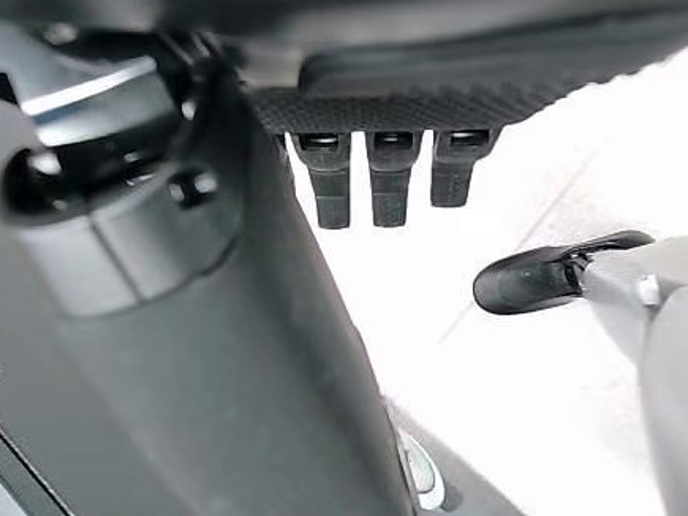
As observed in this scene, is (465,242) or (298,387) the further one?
(465,242)

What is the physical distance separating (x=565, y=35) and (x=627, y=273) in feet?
0.97

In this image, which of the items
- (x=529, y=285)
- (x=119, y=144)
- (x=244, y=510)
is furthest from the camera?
(x=529, y=285)

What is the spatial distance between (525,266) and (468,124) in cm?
48.0

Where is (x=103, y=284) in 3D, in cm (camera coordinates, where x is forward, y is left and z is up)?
(6.1, 3.1, -0.3)

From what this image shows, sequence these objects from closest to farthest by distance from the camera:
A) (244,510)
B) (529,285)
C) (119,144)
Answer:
(119,144) < (244,510) < (529,285)

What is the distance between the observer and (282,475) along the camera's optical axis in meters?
0.08

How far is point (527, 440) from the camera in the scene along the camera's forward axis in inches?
22.39

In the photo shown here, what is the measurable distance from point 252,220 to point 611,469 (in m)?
0.62

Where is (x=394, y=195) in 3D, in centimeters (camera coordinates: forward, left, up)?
(18.9, -1.9, 2.5)

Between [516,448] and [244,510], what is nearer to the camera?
[244,510]

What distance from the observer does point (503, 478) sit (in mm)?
578

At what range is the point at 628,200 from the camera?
1.726ft

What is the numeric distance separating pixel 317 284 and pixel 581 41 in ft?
0.17

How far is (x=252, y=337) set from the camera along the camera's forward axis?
0.236ft

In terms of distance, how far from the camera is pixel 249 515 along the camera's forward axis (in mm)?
85

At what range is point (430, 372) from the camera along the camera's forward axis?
60.2cm

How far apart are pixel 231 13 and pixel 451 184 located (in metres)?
0.13

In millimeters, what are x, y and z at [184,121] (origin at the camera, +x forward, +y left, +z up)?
(62, 20, 18)

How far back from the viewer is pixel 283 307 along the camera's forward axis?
0.247ft

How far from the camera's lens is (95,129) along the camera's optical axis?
0.198ft

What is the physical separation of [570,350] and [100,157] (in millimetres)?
580

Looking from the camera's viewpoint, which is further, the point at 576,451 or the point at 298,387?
the point at 576,451
